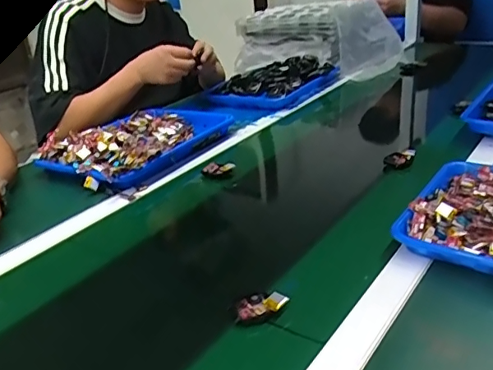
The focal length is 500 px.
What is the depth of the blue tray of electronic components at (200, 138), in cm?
96.4
